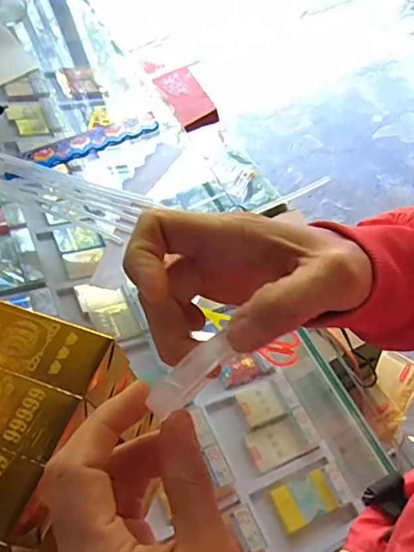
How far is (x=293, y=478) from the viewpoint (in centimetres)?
67.6

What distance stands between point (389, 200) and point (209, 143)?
0.902 m

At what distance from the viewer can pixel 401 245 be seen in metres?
0.264

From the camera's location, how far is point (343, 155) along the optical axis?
1.754 meters

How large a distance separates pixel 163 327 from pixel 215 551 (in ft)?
0.308

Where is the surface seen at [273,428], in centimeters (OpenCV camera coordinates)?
(9.8, 22.0, 71.3)

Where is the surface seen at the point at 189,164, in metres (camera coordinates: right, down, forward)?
(-0.033, -0.229, 1.021)

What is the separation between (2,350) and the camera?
0.338 metres

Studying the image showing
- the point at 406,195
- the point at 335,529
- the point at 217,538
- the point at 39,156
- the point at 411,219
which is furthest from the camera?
the point at 406,195

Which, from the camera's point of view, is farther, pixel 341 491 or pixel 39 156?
pixel 39 156

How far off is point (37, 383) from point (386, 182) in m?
1.604

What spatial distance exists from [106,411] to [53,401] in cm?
11.8

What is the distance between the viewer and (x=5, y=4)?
0.954 meters

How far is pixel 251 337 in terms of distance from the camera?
21.2cm

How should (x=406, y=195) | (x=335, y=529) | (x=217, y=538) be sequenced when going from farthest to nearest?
(x=406, y=195) > (x=335, y=529) > (x=217, y=538)

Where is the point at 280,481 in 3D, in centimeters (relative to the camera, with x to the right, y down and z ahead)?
(10.1, 28.0, 67.2)

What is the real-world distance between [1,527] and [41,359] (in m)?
0.098

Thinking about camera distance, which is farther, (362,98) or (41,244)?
(362,98)

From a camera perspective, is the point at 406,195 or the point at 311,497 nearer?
the point at 311,497

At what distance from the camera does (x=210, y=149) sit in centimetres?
101.9

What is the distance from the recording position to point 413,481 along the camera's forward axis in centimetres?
42.8

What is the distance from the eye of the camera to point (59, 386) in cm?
32.1

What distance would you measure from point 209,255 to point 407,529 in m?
0.216
